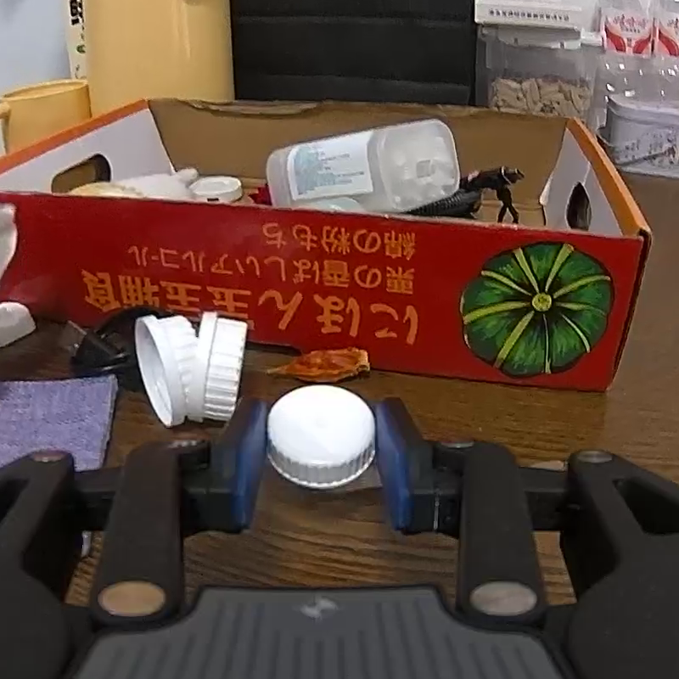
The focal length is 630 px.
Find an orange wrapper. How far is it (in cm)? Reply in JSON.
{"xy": [328, 363], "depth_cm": 24.7}
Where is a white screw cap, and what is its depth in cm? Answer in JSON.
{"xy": [320, 438], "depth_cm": 13.6}
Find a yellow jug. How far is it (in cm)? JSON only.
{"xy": [159, 9], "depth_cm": 49.2}
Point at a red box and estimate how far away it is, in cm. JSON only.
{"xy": [320, 281], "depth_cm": 24.5}
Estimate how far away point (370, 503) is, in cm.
19.2
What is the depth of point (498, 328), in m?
0.235
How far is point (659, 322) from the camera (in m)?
0.290
